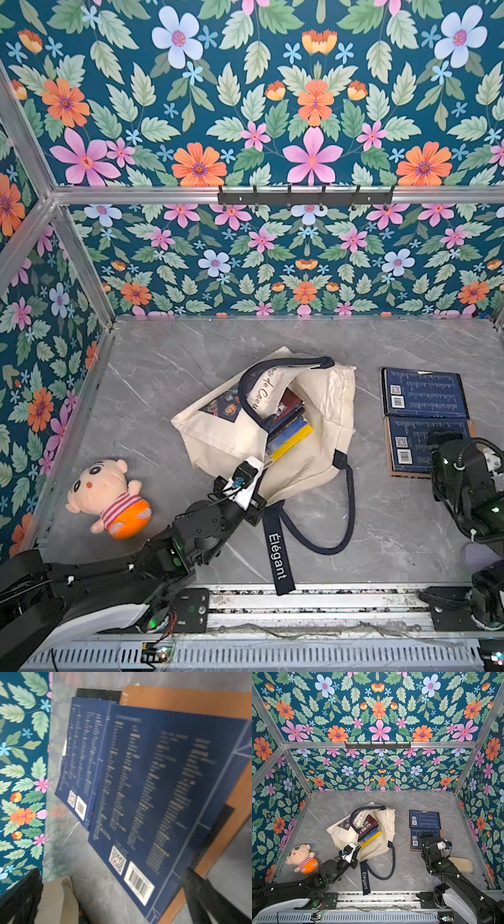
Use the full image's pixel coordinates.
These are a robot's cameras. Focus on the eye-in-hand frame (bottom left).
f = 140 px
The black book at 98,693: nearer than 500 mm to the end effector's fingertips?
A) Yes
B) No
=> A
